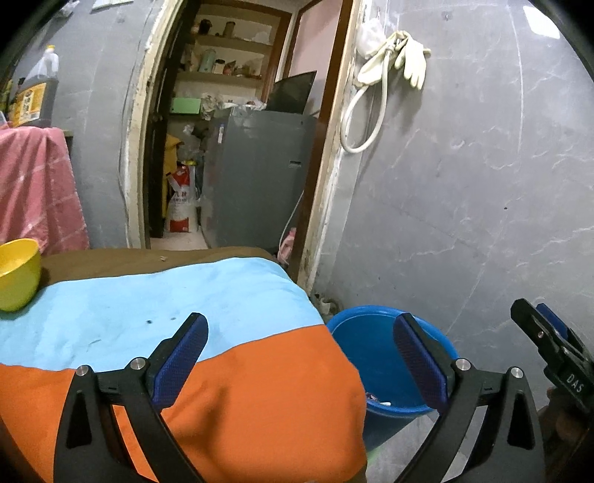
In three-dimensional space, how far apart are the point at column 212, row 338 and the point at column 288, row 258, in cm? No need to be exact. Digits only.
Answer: 106
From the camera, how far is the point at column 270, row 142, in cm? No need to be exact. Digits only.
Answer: 104
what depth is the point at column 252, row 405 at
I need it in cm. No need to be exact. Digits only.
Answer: 14
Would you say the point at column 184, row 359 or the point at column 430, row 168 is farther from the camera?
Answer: point at column 430, row 168
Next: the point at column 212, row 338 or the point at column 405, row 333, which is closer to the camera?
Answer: point at column 405, row 333
